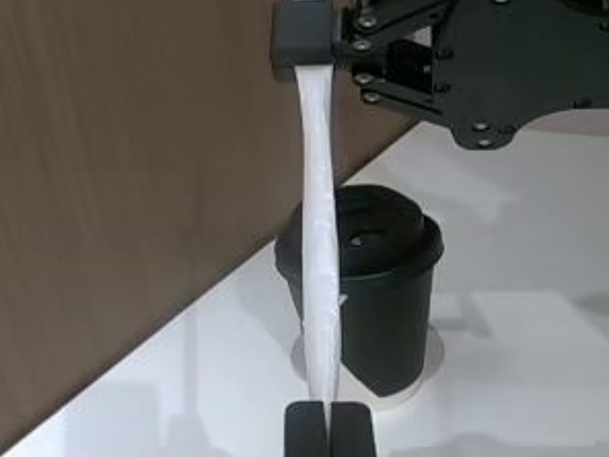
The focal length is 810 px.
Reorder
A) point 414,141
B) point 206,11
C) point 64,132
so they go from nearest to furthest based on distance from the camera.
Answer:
point 64,132 → point 206,11 → point 414,141

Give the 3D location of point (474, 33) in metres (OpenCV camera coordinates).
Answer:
(0.045, -0.051, 0.214)

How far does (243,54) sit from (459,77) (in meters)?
0.38

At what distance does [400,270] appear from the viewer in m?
0.41

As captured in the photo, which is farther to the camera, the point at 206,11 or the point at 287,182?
the point at 287,182

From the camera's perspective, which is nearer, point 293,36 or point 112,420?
point 293,36

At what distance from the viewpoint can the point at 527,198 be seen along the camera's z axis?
0.68 metres

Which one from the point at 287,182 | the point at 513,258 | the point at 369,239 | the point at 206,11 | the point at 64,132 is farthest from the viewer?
the point at 287,182

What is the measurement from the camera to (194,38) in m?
0.55

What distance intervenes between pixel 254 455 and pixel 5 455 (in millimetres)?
146

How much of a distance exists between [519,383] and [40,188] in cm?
29.8

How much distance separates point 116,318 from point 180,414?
0.287 feet

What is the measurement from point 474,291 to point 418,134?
30.5 cm

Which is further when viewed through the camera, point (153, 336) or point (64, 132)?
point (153, 336)

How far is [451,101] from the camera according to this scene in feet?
0.80

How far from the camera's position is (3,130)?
16.94 inches

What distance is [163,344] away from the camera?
544 millimetres

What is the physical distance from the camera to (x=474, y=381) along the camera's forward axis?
0.48m

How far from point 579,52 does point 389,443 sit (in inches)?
10.79

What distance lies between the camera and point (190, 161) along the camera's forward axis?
0.56 m

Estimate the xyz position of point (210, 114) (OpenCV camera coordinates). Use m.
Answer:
(-0.066, -0.081, 0.577)

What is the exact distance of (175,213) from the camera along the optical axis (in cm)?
56.2

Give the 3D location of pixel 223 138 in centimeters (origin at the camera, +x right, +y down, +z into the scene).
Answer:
(-5.9, -6.5, 59.3)
